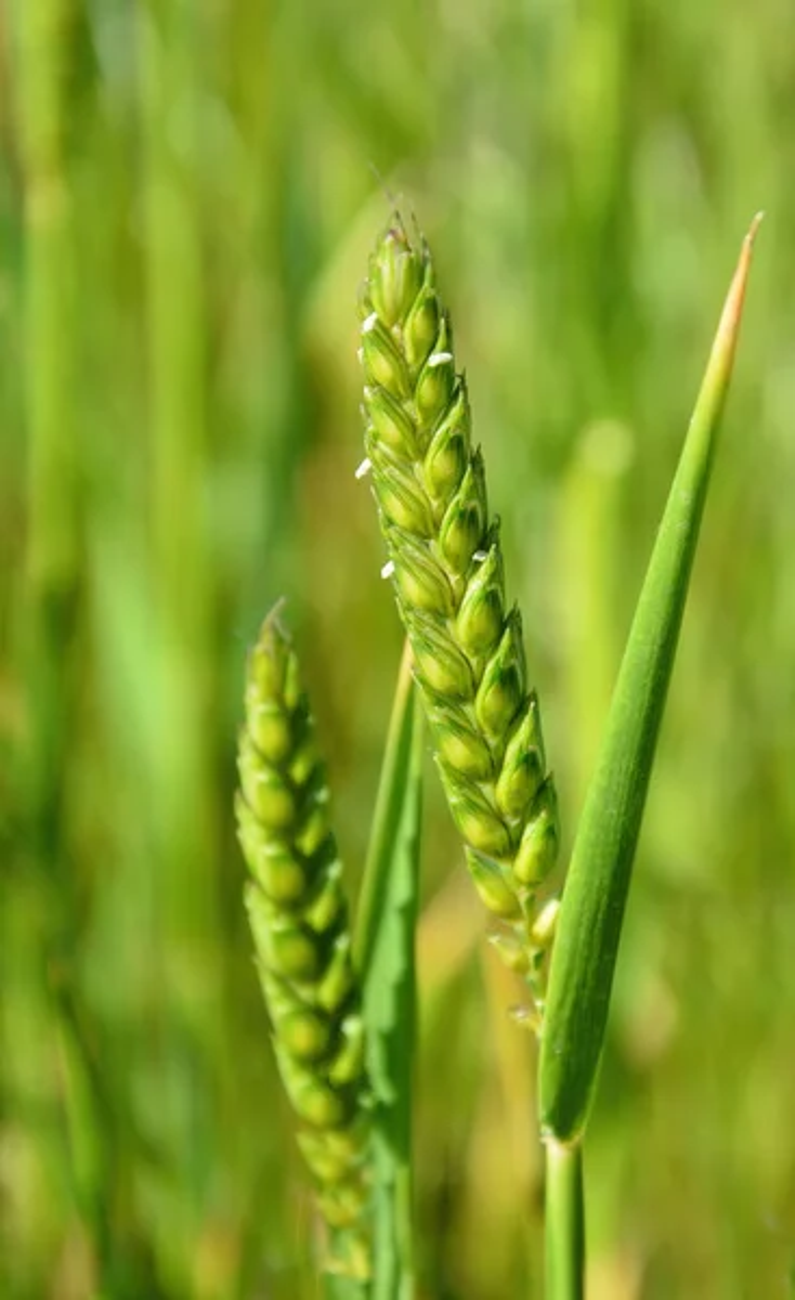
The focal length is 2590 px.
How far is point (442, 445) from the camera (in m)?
0.263
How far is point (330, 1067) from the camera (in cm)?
31.0
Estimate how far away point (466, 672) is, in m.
0.274
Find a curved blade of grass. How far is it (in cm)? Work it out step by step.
Position in the image: (624, 770)
Edge pixels: (546, 1134), (754, 224)
Apparent span = √((754 - 546)² + (1134 - 224)²) = 933 px
Real span ≈ 10.2 cm
Distance from the camera = focal length · real span / apparent span = 2590 · 10.2 / 933 = 28.3 cm
